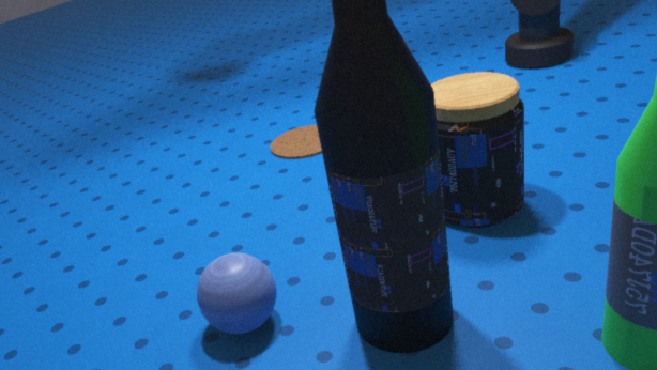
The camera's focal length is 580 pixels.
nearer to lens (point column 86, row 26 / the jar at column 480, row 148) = the jar at column 480, row 148
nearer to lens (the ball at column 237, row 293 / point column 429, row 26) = the ball at column 237, row 293
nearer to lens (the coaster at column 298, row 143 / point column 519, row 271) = point column 519, row 271
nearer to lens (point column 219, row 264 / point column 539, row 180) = point column 219, row 264
